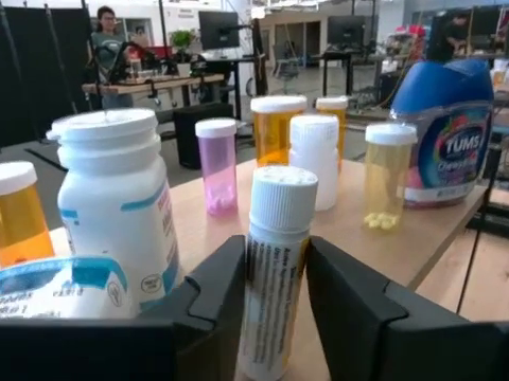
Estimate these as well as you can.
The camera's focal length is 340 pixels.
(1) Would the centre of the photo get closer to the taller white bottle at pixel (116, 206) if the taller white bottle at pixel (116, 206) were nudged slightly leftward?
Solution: No.
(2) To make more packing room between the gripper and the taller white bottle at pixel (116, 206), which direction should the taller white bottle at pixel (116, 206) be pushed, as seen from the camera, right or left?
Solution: Left.
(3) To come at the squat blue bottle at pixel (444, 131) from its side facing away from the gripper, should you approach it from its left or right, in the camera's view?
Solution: Right.
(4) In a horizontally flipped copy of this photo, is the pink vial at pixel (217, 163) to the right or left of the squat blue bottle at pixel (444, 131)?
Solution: Right.
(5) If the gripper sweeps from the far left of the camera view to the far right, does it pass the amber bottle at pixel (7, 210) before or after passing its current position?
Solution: Before.
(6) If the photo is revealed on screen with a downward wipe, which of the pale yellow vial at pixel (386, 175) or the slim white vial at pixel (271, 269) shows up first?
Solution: The pale yellow vial.
